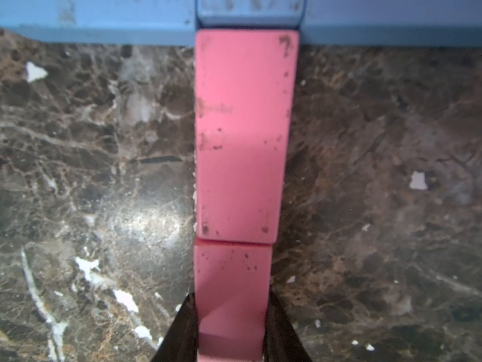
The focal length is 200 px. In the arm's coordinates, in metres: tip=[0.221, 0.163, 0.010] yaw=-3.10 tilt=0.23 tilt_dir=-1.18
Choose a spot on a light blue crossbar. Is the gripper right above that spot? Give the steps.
Light blue crossbar: at (91, 19)
Where the gripper would land: (229, 301)
Gap right in the picture ≈ -0.038 m
Gap up in the picture ≈ 0.101 m
Picture right, in the arm's axes = (cos(yaw), sin(yaw)) = (cos(-3.10), sin(-3.10)) = (-0.999, -0.042)
Picture up, in the arm's axes = (-sin(yaw), cos(yaw)) = (0.042, -0.999)
Move = gap right · picture right + gap up · picture up = -0.038 · (-0.999, -0.042) + 0.101 · (0.042, -0.999) = (0.042, -0.099) m
Goal = tip + move = (0.221, 0.163) + (0.042, -0.099) = (0.263, 0.064) m
Distance to move = √(0.042² + (-0.099)²) = 0.108 m
Lined up (within 0.02 m)? 0.108 ≥ 0.02, so no
